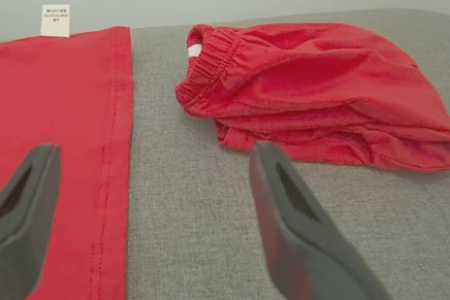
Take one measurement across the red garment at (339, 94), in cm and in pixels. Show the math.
True size: about 15.9 cm
Endpoints: (184, 79), (442, 104)
Apparent size = sqrt((442 - 184)^2 + (104 - 79)^2) = 259 px
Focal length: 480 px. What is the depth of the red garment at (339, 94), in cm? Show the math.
Distance from the camera = focal length * true size / apparent size = 480 * 15.9 / 259 = 29.5 cm
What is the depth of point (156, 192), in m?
0.271
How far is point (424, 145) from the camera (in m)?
0.269
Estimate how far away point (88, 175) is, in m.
0.282
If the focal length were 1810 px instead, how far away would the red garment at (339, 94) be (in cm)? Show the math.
Distance from the camera = focal length * true size / apparent size = 1810 * 15.9 / 259 = 111.1 cm
